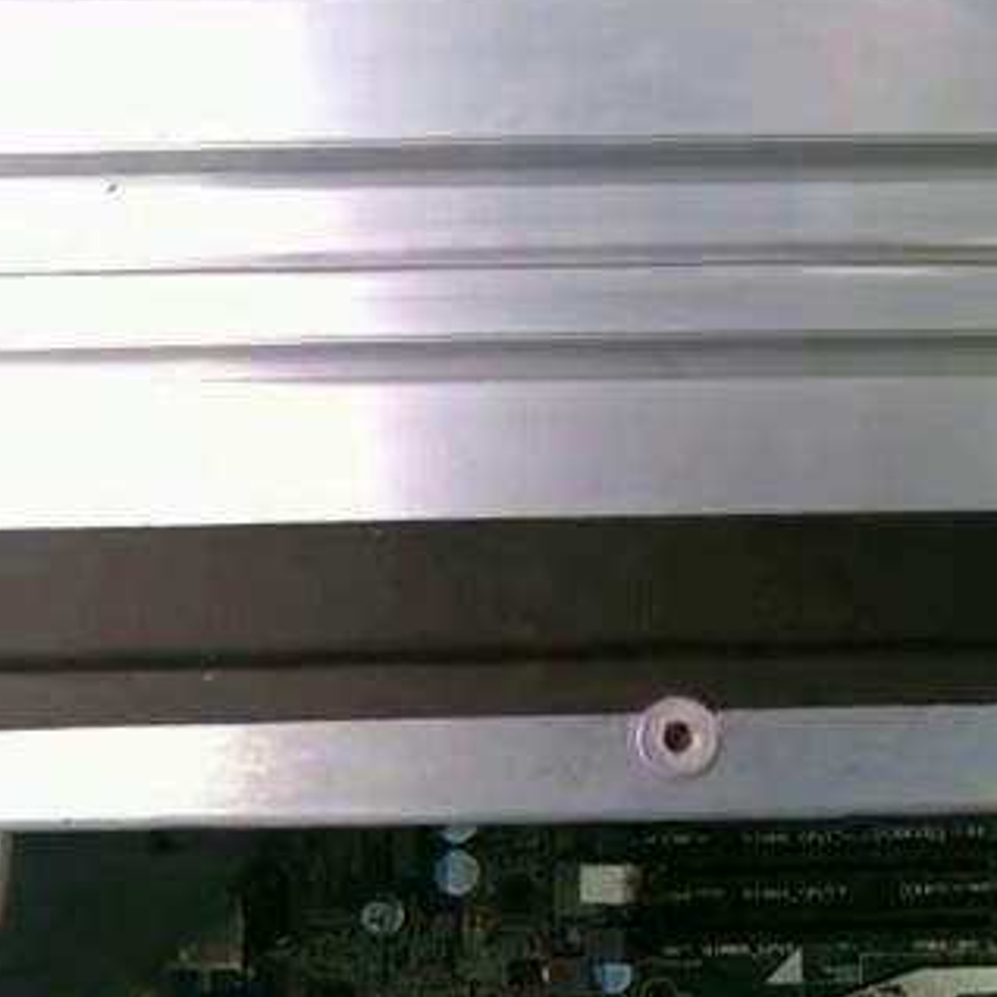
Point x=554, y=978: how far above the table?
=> 0.031 m
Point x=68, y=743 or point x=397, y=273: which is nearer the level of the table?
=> Point x=397, y=273
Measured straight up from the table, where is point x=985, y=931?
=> 0.030 m
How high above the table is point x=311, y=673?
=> 0.174 m
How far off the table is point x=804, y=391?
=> 0.000 m
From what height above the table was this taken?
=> 0.250 m
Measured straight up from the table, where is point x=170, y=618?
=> 0.175 m
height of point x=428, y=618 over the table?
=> 0.175 m
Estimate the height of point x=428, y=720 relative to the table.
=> 0.175 m
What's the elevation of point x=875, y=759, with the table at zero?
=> 0.174 m
